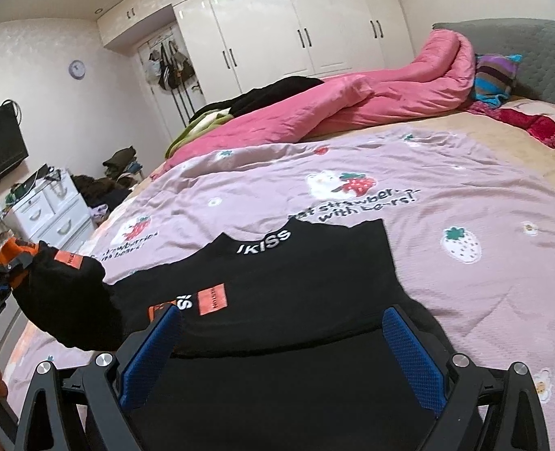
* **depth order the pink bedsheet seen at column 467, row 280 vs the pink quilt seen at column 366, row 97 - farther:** pink quilt
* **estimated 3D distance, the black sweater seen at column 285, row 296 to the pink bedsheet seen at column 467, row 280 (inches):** 9.2
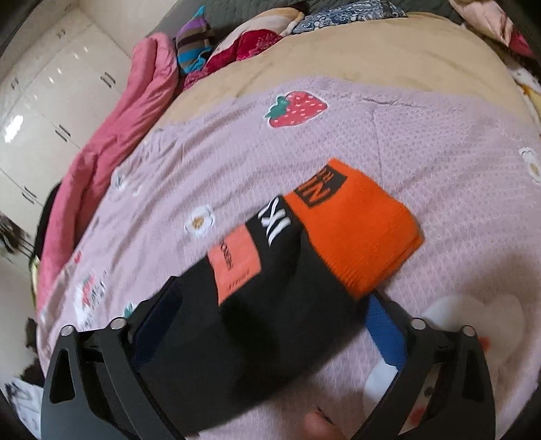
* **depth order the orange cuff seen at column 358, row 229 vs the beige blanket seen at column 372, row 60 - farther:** beige blanket
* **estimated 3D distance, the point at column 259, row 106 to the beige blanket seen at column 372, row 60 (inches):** 6.8
